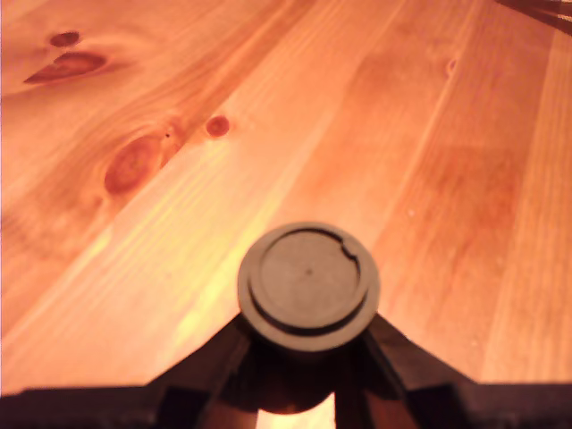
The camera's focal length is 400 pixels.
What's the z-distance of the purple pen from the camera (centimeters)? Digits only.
Purple pen not visible.

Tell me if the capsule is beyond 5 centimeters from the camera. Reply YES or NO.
YES.

